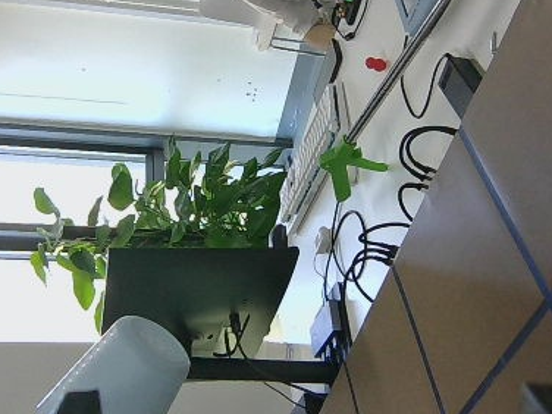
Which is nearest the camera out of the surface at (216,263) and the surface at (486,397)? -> surface at (486,397)
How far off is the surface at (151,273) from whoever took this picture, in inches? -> 44.1
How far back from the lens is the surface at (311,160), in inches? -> 57.0
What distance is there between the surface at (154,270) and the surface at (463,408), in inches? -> 21.7
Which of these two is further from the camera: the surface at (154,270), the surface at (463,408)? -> surface at (154,270)
